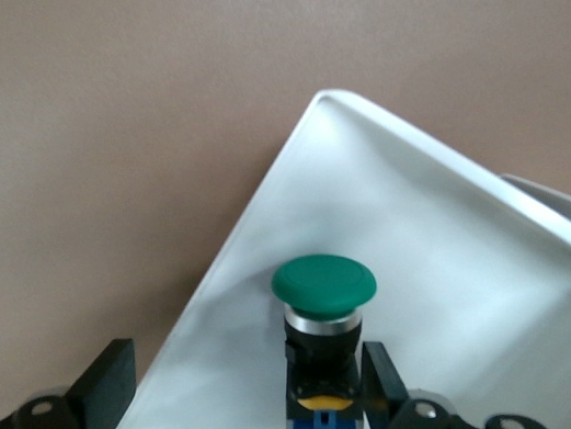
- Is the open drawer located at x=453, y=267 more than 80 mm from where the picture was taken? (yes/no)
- yes
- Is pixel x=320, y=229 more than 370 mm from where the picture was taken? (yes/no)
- no
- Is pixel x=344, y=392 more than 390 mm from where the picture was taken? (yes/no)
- no
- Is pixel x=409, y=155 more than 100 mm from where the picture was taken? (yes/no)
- yes
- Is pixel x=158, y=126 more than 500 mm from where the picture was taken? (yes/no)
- no
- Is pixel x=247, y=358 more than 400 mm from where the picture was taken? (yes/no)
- no
